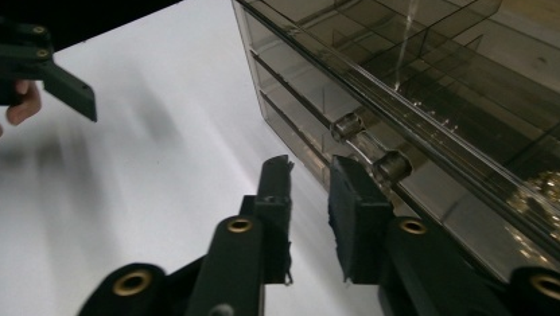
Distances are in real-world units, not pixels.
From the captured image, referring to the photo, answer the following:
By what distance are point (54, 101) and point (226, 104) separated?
0.651ft

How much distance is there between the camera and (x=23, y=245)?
21.6 centimetres

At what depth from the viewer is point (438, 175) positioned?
80mm

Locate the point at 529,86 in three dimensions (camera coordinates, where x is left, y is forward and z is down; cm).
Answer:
(-15.3, 17.8, -4.4)

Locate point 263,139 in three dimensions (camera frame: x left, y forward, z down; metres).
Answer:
(0.014, 0.239, -0.015)

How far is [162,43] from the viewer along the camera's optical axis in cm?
34.5

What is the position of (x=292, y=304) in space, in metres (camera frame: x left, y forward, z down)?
(-0.007, 0.167, 0.084)

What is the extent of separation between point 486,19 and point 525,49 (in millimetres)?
29

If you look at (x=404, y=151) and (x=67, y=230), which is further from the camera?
(x=67, y=230)

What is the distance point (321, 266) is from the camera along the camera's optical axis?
17.6cm

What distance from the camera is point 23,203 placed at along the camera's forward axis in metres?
0.238

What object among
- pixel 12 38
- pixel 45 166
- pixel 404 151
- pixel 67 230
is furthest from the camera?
pixel 45 166

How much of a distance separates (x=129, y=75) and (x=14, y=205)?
16.0cm

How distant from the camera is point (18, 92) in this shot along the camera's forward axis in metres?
0.202

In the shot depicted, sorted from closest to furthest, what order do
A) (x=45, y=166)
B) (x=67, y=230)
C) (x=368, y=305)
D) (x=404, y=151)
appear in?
1. (x=404, y=151)
2. (x=368, y=305)
3. (x=67, y=230)
4. (x=45, y=166)

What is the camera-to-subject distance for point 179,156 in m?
0.242

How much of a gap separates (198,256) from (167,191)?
0.060 meters

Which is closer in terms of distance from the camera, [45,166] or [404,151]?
[404,151]

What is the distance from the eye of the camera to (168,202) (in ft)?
0.716

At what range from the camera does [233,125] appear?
0.252m

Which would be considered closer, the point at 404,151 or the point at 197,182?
the point at 404,151

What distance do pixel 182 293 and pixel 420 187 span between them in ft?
0.236
